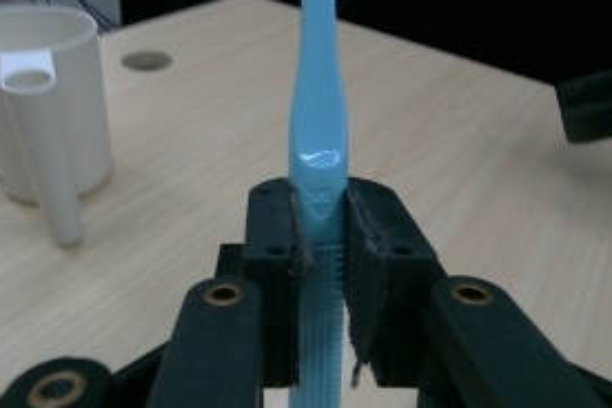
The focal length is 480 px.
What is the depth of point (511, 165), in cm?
37.4
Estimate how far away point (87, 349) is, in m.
0.21
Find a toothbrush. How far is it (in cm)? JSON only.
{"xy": [315, 311], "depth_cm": 9.9}
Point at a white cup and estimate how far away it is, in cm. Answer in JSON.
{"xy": [49, 162], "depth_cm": 22.6}
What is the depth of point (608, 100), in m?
0.31
